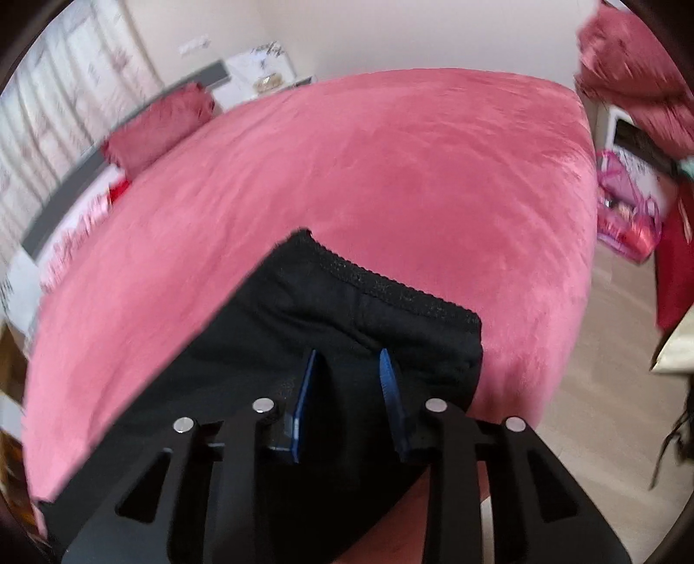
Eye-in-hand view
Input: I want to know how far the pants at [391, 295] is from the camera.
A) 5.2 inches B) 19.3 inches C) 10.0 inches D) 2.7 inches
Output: A)
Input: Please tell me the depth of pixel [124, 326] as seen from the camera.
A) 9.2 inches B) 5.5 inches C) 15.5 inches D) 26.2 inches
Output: A)
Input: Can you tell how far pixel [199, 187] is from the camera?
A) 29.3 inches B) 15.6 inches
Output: B)
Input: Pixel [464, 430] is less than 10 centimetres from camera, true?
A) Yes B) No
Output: A)
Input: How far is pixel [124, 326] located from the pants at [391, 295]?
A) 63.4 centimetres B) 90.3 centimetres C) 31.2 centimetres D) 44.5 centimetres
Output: C)
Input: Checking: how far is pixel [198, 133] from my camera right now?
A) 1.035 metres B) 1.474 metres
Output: A)
